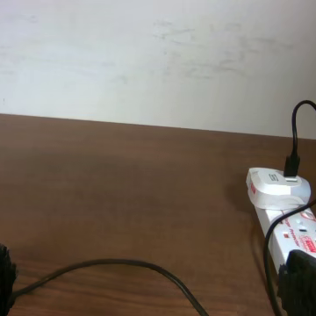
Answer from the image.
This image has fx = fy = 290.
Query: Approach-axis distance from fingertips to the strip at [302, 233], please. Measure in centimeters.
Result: 18.5
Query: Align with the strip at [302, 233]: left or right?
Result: right
